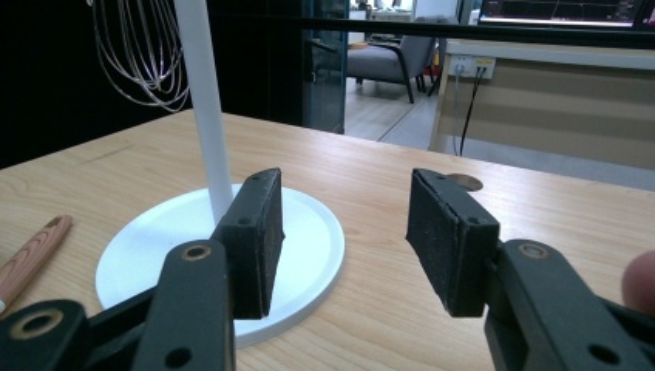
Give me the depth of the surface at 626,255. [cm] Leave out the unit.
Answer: 31.3
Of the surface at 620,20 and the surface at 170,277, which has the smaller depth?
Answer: surface at 170,277
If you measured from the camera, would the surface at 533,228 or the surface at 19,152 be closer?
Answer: surface at 533,228
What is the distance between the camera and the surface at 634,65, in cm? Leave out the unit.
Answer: 115.0
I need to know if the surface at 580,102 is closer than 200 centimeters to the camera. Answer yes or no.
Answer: yes
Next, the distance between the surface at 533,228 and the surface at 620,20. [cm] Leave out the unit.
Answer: 163.6
